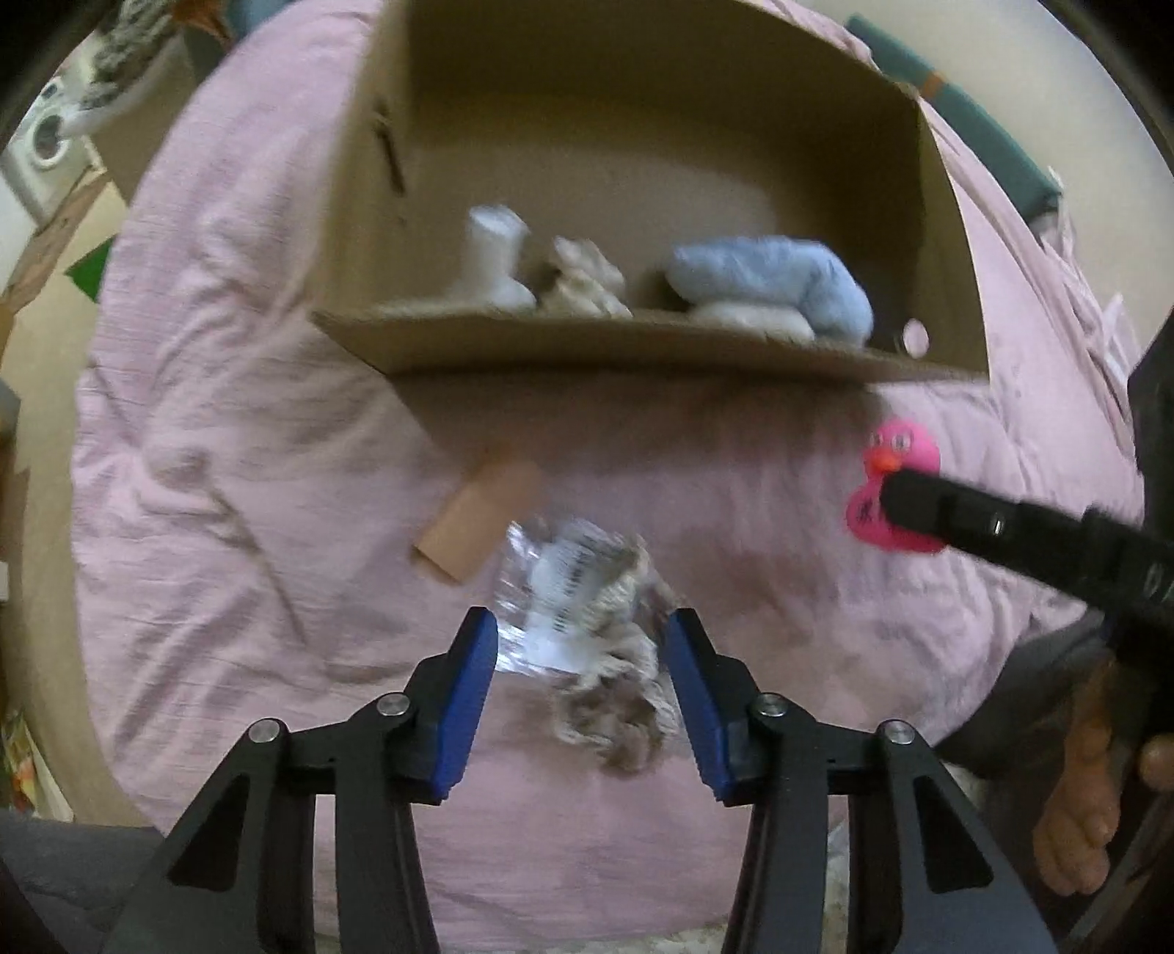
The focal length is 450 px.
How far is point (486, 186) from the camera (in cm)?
18.3
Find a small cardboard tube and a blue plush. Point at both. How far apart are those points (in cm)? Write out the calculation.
Small cardboard tube: pixel (478, 514), depth ≈ 16.3 cm
Blue plush: pixel (771, 283), depth ≈ 16.7 cm
Offset across the image ≈ 15.5 cm
Depth offset = 16.7 − 16.3 = 0.4 cm
Total distance = √(offset across the image² + depth offset²) = √(15.5² + 0.4²) = 15.5 cm
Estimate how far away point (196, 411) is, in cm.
14.8
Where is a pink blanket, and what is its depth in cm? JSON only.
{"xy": [221, 456], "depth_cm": 14.2}
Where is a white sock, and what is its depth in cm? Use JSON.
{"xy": [494, 257], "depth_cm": 13.6}
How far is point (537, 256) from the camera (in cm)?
19.2
